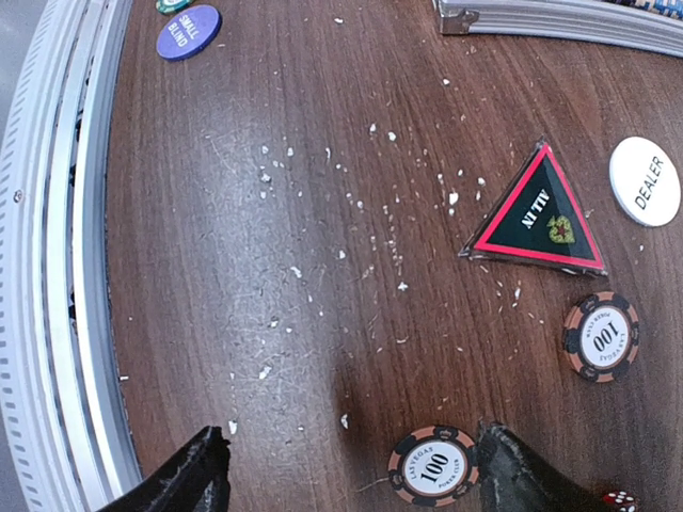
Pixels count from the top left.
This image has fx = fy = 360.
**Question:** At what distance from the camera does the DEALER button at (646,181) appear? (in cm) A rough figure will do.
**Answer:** I'd estimate 14 cm.

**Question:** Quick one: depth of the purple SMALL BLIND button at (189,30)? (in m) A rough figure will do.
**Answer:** Roughly 0.19 m.

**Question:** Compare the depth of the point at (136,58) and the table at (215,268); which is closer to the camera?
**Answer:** the table at (215,268)

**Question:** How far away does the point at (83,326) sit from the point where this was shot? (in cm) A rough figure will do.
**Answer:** That's 17 cm.

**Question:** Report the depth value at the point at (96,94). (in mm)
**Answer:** Roughly 197 mm from the viewpoint.

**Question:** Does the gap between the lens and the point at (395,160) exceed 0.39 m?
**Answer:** no

